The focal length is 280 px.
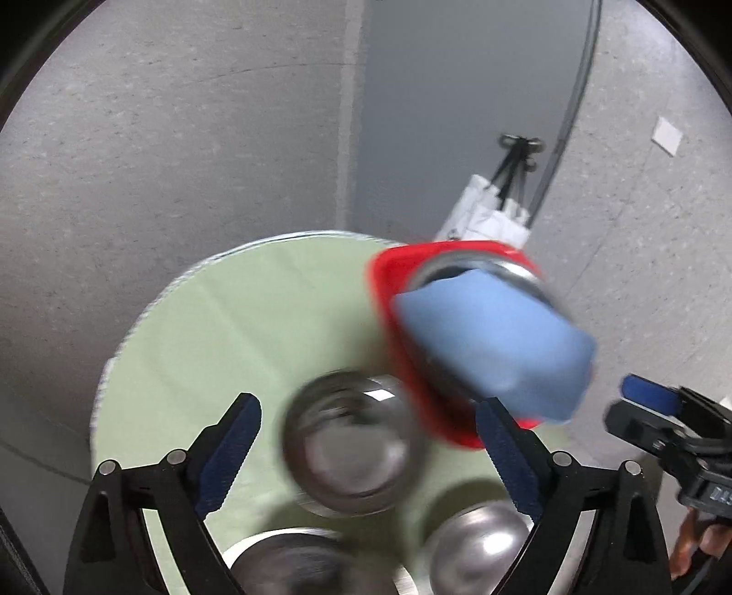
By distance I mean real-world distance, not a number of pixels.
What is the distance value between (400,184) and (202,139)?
926 millimetres

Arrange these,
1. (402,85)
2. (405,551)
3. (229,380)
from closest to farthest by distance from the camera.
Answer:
(405,551) → (229,380) → (402,85)

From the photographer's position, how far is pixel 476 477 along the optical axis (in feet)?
0.934

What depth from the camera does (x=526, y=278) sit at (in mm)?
283

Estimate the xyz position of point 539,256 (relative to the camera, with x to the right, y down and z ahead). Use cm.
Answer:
(59.6, -18.1, 85.8)

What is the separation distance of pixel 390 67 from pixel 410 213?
2.397ft

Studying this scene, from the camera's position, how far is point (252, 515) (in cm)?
24.2

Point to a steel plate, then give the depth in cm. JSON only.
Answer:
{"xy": [526, 275], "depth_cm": 28.3}

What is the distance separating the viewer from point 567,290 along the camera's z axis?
32.84 inches

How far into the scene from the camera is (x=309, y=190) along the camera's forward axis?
1045mm

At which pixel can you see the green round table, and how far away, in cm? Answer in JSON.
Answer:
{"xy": [229, 330], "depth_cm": 35.9}

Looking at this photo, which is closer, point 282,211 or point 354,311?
point 354,311

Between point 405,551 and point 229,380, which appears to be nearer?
point 405,551

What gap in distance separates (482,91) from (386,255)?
0.884 metres

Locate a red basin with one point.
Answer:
[389,284]

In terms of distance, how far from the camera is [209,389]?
308 mm

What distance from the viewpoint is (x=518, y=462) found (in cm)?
7.0

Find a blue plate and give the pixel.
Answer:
[494, 348]

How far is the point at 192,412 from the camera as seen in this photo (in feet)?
0.936

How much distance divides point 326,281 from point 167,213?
0.639 metres

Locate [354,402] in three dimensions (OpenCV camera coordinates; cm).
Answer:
(-1.4, 11.0, 32.4)

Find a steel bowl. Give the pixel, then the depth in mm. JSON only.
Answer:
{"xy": [352, 440], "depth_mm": 310}
